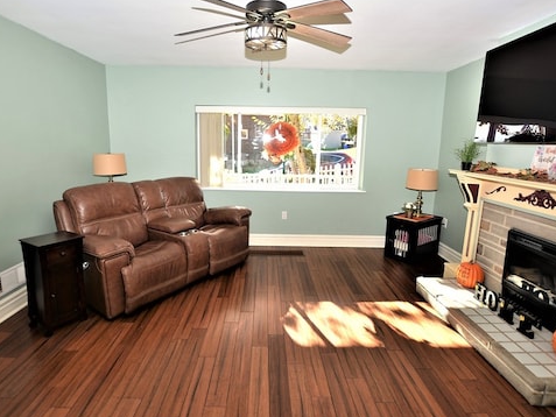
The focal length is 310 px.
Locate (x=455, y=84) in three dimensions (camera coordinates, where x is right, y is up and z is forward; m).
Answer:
(2.27, 1.61, 4.06)

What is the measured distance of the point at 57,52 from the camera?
3102 mm

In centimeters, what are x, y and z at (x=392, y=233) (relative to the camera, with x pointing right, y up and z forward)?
(152, -33, 427)

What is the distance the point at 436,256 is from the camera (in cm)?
438

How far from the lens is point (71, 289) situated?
8.05 ft

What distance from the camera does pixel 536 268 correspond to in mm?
2664

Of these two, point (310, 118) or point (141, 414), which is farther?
point (310, 118)

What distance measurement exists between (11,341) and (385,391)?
2.67 m

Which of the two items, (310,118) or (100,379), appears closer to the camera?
(100,379)

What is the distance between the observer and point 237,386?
1.98 meters

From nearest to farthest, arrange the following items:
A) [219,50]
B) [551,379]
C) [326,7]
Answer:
[326,7] → [551,379] → [219,50]

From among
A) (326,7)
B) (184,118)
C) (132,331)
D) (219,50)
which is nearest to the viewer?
(326,7)

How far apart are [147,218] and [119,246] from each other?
95 centimetres

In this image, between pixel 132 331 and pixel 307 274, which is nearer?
pixel 132 331

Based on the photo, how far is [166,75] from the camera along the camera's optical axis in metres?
4.14

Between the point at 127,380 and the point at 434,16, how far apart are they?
341 centimetres

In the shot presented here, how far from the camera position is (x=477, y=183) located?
123 inches

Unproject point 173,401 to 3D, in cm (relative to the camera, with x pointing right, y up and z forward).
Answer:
(-62, -113, 185)

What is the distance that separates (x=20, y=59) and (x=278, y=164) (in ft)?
10.4

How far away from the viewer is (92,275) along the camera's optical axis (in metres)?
2.54

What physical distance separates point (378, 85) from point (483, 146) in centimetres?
156

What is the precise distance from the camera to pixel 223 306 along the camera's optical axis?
9.49 ft

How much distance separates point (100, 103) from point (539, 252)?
4971mm
